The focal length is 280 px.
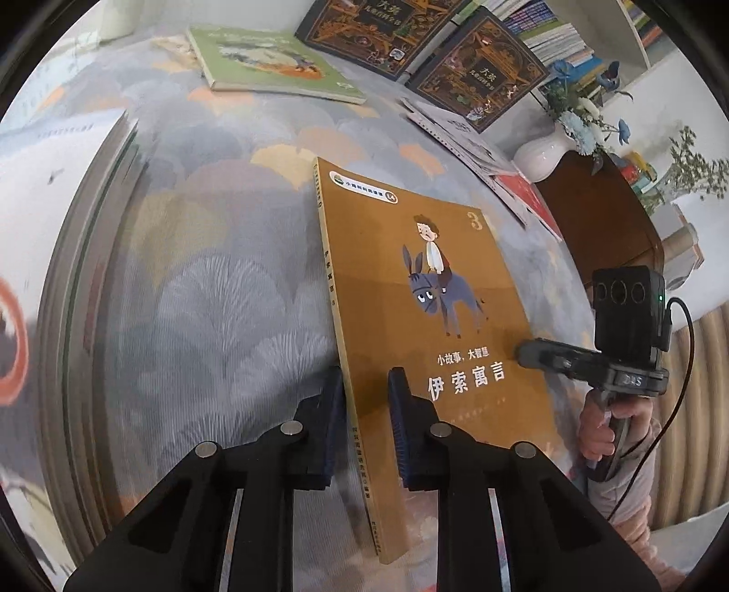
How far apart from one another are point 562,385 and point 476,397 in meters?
0.17

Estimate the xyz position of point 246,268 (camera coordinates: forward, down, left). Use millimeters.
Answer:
(118, -16, 52)

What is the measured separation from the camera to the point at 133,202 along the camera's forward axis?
0.314ft

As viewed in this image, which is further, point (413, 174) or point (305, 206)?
point (413, 174)

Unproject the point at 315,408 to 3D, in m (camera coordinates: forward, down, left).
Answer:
(0.092, 0.036, 0.016)

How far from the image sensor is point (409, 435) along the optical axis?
7.8 centimetres

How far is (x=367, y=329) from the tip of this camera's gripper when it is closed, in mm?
23

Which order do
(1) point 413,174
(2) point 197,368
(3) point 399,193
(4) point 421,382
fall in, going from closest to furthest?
1. (2) point 197,368
2. (4) point 421,382
3. (3) point 399,193
4. (1) point 413,174

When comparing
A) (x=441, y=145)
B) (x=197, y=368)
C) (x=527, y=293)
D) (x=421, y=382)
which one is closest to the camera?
(x=197, y=368)

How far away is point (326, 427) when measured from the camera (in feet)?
0.27

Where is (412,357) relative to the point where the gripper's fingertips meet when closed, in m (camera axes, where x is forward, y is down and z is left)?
(0.008, -0.007, -0.026)

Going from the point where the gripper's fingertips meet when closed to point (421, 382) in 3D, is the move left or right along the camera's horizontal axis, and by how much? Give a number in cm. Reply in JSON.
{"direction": "right", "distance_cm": 3.0}

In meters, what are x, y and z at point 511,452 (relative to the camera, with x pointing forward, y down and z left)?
(0.066, 0.044, -0.045)

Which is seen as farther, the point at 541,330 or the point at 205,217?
the point at 541,330

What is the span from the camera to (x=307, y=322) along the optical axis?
0.406ft

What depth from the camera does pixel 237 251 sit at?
118 millimetres

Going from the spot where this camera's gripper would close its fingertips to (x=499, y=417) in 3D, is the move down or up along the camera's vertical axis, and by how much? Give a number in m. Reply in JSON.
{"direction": "down", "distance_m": 0.037}

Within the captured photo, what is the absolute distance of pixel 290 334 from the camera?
4.61 inches

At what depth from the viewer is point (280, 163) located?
0.15 m

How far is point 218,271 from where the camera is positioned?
0.11 m

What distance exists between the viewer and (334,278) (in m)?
0.14

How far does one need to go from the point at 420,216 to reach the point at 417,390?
0.12m

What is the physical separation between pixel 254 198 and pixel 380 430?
0.13 meters

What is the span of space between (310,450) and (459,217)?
21.1cm

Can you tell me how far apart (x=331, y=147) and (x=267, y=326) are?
148mm

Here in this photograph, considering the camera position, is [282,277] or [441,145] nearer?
[282,277]

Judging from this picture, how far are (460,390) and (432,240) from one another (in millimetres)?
102
